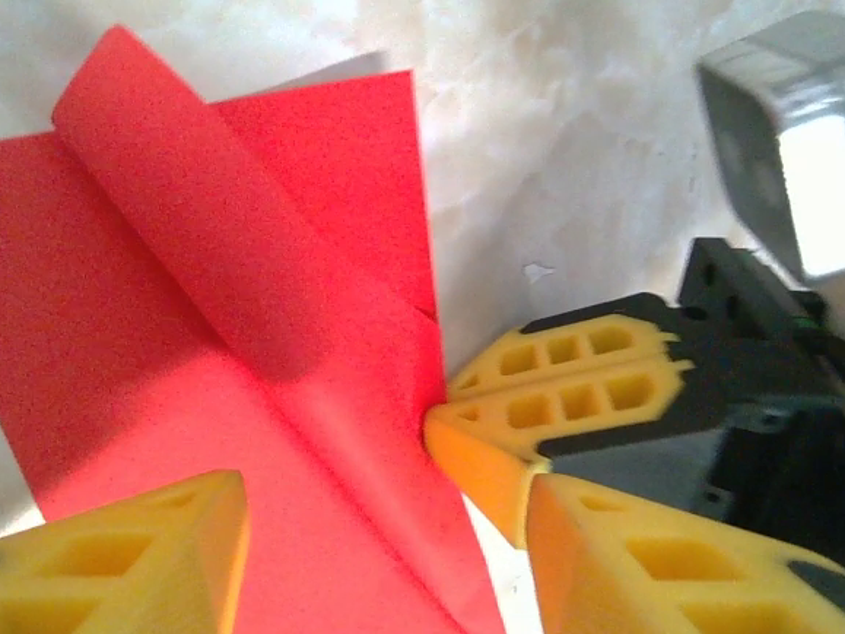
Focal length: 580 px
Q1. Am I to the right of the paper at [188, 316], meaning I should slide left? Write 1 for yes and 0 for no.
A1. 1

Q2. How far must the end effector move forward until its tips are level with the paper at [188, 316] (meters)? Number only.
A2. 0.027

